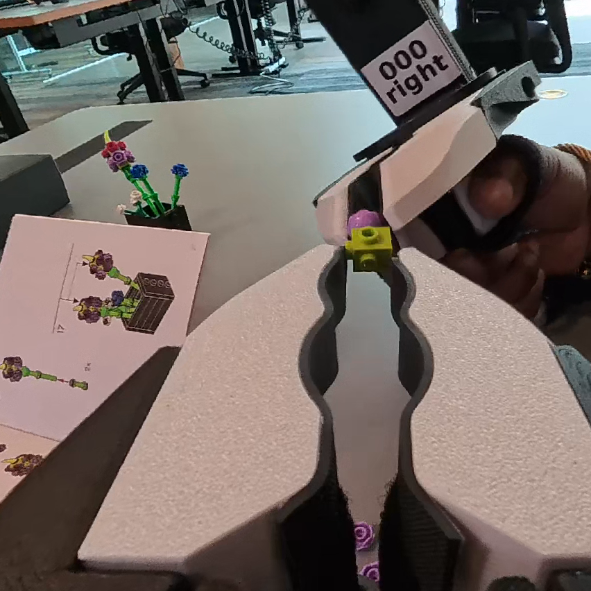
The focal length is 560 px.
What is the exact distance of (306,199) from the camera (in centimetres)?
46.4

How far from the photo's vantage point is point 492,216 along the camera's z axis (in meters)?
0.186

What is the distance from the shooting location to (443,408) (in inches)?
3.15

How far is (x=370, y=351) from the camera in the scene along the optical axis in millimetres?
282

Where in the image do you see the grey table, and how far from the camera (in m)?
[267,162], 0.557 m

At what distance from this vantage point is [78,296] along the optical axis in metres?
0.270

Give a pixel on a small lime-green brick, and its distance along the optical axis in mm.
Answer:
(370, 247), 133 mm

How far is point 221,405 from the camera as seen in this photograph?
0.279ft

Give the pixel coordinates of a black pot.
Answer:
[161, 219]

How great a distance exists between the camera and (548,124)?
51.4 cm

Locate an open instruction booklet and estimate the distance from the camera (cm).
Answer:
(66, 356), 26.9 cm

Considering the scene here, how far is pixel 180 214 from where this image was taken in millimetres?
407

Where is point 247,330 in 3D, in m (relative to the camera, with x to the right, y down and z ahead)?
(-0.008, 0.006, 0.100)
